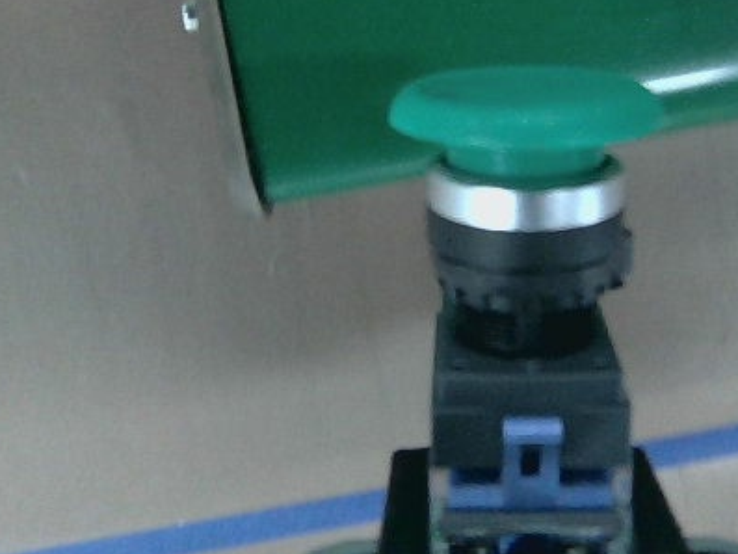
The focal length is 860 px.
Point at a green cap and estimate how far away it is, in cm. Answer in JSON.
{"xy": [515, 125], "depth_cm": 12.9}
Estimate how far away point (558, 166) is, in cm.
13.1
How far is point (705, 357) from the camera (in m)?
0.268
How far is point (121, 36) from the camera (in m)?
0.252
